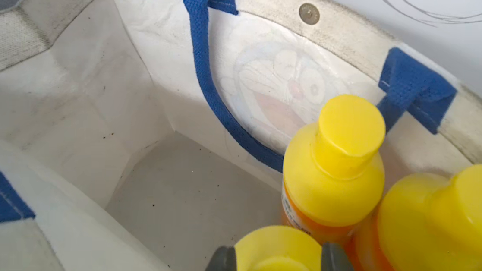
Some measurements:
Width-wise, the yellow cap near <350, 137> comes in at 2.5 cm.
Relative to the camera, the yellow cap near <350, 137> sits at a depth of 11.7 cm.
